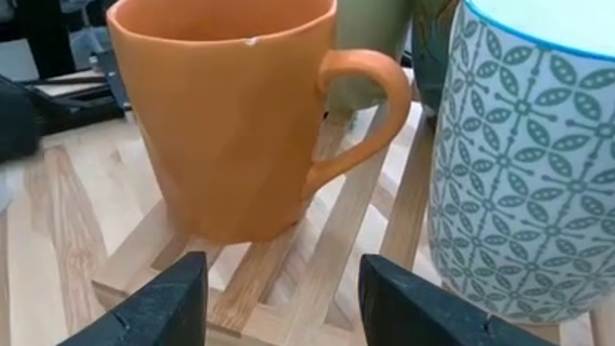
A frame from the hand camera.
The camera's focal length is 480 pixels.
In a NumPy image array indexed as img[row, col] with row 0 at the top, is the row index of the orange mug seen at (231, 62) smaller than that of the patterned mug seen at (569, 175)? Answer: yes
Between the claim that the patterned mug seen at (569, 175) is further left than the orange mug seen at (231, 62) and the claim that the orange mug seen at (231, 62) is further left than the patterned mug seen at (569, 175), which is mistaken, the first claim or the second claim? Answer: the first claim
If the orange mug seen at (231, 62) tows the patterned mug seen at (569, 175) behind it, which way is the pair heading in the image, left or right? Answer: left
